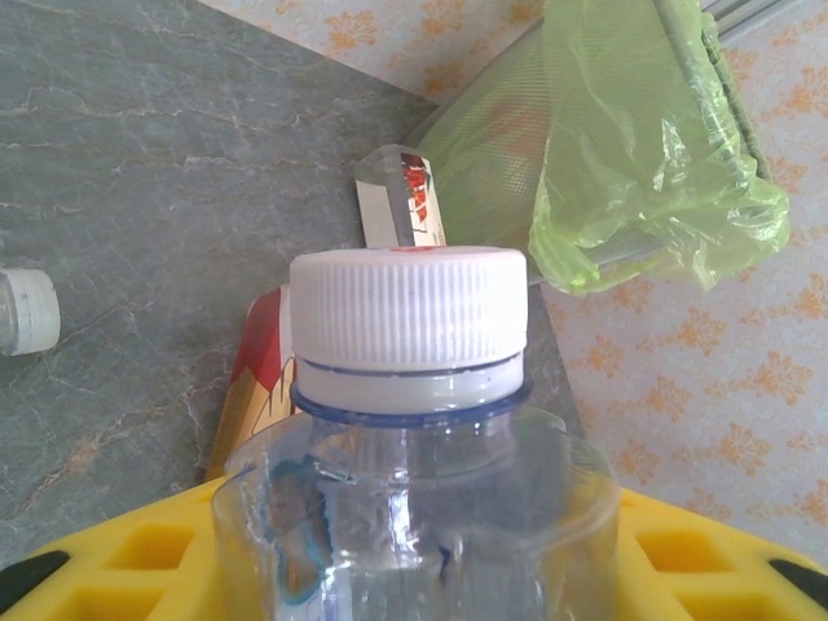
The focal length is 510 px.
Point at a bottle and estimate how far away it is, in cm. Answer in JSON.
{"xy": [30, 311], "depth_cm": 22.9}
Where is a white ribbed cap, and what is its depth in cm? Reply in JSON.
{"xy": [404, 309], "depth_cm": 6.3}
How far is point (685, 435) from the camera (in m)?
0.615
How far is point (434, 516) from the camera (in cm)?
6.2
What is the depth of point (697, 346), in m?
0.607
